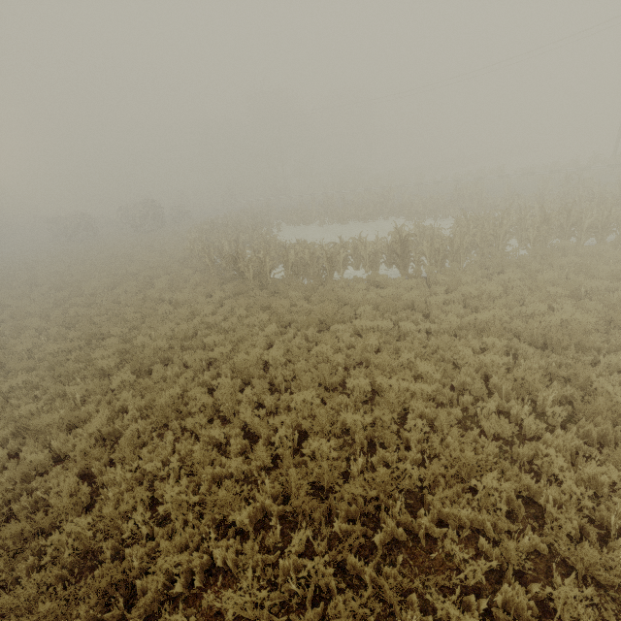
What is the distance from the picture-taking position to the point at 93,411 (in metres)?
7.62

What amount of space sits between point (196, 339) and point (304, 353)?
3.92m

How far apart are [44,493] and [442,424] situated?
7714mm

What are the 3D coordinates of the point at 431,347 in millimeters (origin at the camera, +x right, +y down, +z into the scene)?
(2936, 908, 7547)

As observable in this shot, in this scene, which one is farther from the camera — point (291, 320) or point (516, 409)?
point (291, 320)

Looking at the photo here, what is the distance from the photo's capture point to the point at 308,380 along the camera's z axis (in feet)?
23.2

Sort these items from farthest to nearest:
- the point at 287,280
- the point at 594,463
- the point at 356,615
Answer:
1. the point at 287,280
2. the point at 594,463
3. the point at 356,615

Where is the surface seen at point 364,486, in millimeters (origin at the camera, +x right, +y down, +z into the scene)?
(852, 2787, 4914)

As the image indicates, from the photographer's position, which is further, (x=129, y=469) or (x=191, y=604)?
(x=129, y=469)

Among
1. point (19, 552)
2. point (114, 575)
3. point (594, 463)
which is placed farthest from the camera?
point (19, 552)

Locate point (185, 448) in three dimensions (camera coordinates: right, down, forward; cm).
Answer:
(-246, 272, 612)

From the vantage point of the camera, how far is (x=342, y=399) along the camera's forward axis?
21.9 feet

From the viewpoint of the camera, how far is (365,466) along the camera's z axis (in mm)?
5527

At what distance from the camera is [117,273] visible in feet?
67.8

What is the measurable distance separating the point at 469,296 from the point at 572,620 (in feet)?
26.1

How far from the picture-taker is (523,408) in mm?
5848

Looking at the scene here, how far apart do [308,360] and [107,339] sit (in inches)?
285

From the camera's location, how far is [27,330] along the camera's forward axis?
42.1 feet

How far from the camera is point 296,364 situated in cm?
858

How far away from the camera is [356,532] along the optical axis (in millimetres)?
4160

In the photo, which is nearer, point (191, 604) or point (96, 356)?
point (191, 604)

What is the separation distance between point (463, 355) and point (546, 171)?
100 ft
